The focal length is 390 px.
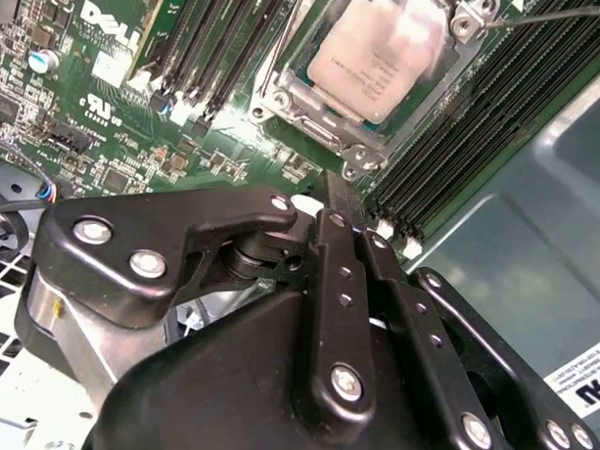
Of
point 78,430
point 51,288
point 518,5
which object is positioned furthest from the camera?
point 78,430

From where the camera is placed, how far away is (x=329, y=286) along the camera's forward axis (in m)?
0.085

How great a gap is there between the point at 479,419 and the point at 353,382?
25 millimetres

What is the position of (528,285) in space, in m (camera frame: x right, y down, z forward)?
(0.093, 0.025, 0.156)

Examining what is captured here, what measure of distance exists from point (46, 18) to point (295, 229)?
147 mm

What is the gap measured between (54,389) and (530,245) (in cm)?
21.7

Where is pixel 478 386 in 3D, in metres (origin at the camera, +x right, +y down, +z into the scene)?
(0.047, 0.043, 0.102)

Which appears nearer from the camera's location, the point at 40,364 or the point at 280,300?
the point at 280,300

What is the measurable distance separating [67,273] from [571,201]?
17.8 centimetres

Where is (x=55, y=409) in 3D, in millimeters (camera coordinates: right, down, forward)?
(-113, 85, 178)

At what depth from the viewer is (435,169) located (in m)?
0.198

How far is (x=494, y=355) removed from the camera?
9.9 centimetres

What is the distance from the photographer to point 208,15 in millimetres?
160

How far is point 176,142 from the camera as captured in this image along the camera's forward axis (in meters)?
0.194

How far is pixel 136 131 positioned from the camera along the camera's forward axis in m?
0.191

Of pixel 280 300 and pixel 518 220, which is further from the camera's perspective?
pixel 518 220

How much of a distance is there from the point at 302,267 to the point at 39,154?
166mm

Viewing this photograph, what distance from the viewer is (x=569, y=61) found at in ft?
0.556

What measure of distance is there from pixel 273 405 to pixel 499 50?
177mm

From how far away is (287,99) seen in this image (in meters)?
0.177

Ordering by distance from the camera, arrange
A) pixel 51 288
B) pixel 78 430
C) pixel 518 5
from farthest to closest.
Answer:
1. pixel 78 430
2. pixel 518 5
3. pixel 51 288

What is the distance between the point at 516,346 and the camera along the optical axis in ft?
0.485

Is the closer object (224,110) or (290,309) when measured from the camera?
(290,309)
